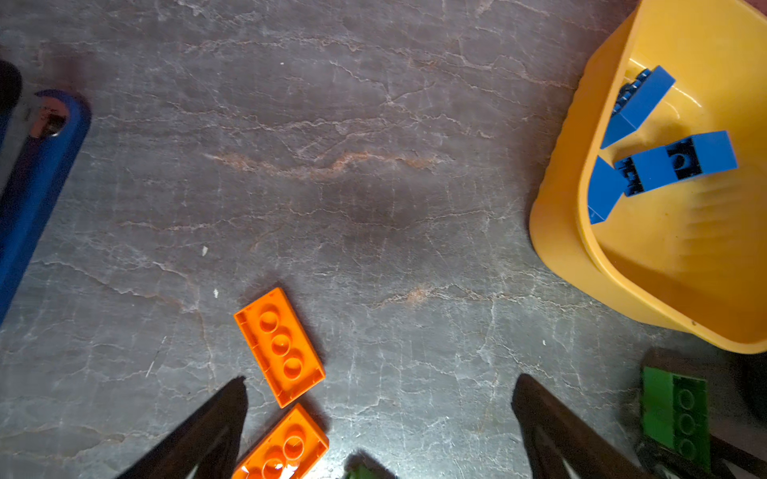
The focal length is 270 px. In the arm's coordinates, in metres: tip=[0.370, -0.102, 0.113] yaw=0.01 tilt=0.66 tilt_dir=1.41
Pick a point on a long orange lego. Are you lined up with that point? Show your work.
Long orange lego: at (275, 335)
Spot straight below the gripper: (358, 341)
Gap right in the image: about -0.055 m
Gap up in the image: about 0.008 m
Image right, in the arm's axes = (cos(yaw), sin(yaw)) = (cos(0.01), sin(0.01)) = (1.000, 0.010)
Image up, in the arm's axes = (-sin(yaw), cos(yaw)) = (-0.010, 1.000)
Move = gap right * image right + gap up * image up = -0.055 * (1.000, 0.010) + 0.008 * (-0.010, 1.000) = (-0.055, 0.007) m
New position = tip + move = (0.370, -0.102) + (-0.055, 0.007) = (0.315, -0.095) m
Distance to move = sqrt((-0.055)^2 + 0.007^2) = 0.055 m
Lined up (within 0.02 m)? 0.055 >= 0.02, so no
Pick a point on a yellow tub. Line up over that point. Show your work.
Yellow tub: at (672, 262)
Spot straight below the gripper: (358, 341)
Gap right in the image: about 0.274 m
Gap up in the image: about 0.055 m
Image right, in the arm's axes = (cos(yaw), sin(yaw)) = (cos(0.01), sin(0.01)) = (1.000, 0.010)
Image up, in the arm's axes = (-sin(yaw), cos(yaw)) = (-0.010, 1.000)
Move = gap right * image right + gap up * image up = 0.274 * (1.000, 0.010) + 0.055 * (-0.010, 1.000) = (0.273, 0.058) m
New position = tip + move = (0.370, -0.102) + (0.273, 0.058) = (0.643, -0.044) m
Distance to move = sqrt(0.273^2 + 0.058^2) = 0.279 m
Lined up to begin with (within 0.02 m)? 0.279 >= 0.02, so no
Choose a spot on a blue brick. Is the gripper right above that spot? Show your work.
Blue brick: at (632, 113)
Spot straight below the gripper: (358, 341)
Gap right in the image: about 0.216 m
Gap up in the image: about 0.163 m
Image right, in the arm's axes = (cos(yaw), sin(yaw)) = (cos(0.01), sin(0.01)) = (1.000, 0.010)
Image up, in the arm's axes = (-sin(yaw), cos(yaw)) = (-0.010, 1.000)
Move = gap right * image right + gap up * image up = 0.216 * (1.000, 0.010) + 0.163 * (-0.010, 1.000) = (0.214, 0.165) m
New position = tip + move = (0.370, -0.102) + (0.214, 0.165) = (0.584, 0.063) m
Distance to move = sqrt(0.214^2 + 0.165^2) = 0.270 m
Lined up (within 0.02 m)? 0.270 >= 0.02, so no
